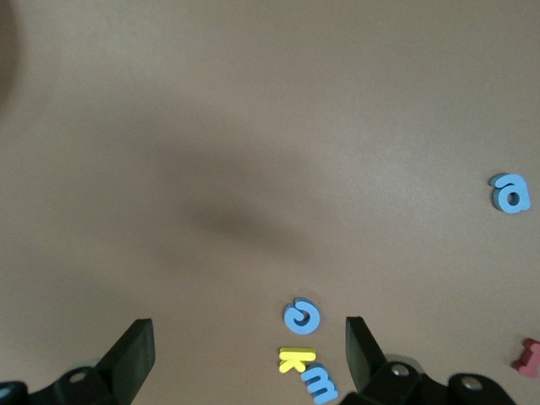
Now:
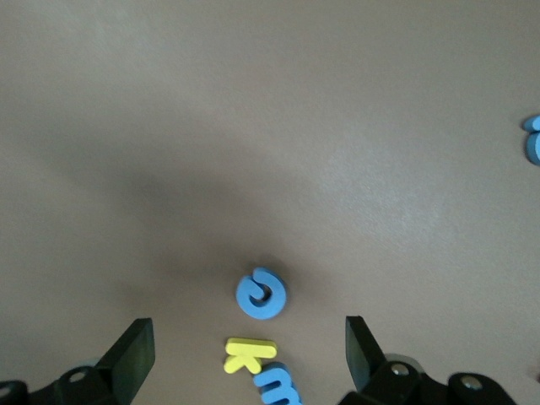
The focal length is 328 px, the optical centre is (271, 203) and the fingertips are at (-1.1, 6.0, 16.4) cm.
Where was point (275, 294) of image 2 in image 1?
[312, 316]
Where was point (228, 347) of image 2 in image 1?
[281, 354]
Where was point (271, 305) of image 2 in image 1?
[310, 324]
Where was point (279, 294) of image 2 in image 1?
[315, 316]
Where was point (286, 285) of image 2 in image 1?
[319, 309]
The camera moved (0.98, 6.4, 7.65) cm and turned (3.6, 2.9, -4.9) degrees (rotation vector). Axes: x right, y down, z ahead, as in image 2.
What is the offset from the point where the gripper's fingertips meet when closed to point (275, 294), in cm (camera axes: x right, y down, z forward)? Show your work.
Match in image 1: (312, 316)
Lens distortion: small
Without the rotation = (312, 316) rotated by (-3.6, -2.9, 4.9) degrees = (285, 341)
Shift in y = 341 - 294 = 47 px
Pixels from centre = 341 - 203 = 138 px
Depth = (focal length * move down - pixels from centre * move ahead) / shift = (328 * 6.4 - 138 * 7.65) / 47 = (2099.2 - 1055.7) / 47 = 1043.5 / 47 = 22.2 cm
Right of the camera = (x - centre x) * depth / focal length = (275 - 271) * 22.2 / 328 = 0.3 cm
Down from the camera = (y - centre y) * depth / focal length = (294 - 203) * 22.2 / 328 = 6.2 cm
Offset = (right, down, depth) - fingertips = (0.3, 6.2, 22.2) - (-1.1, 6.0, 16.4) = (1.4, 0.2, 5.8) cm
Between the fingers? no
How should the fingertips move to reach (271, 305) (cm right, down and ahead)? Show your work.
Match in image 1: (310, 324)
Lens distortion: small
Without the rotation = (310, 324) rotated by (-3.6, -2.9, 4.9) degrees = (282, 350)
Shift in y = 350 - 305 = 45 px
Pixels from centre = 350 - 203 = 147 px
Depth = (focal length * move down - pixels from centre * move ahead) / shift = (328 * 6.4 - 147 * 7.65) / 45 = (2099.2 - 1124.55) / 45 = 974.65 / 45 = 21.7 cm
Right of the camera = (x - centre x) * depth / focal length = (271 - 271) * 21.7 / 328 = 0.0 cm
Down from the camera = (y - centre y) * depth / focal length = (305 - 203) * 21.7 / 328 = 6.7 cm
Offset = (right, down, depth) - fingertips = (0.0, 6.7, 21.7) - (-1.1, 6.0, 16.4) = (1.1, 0.7, 5.3) cm
Between the fingers? no
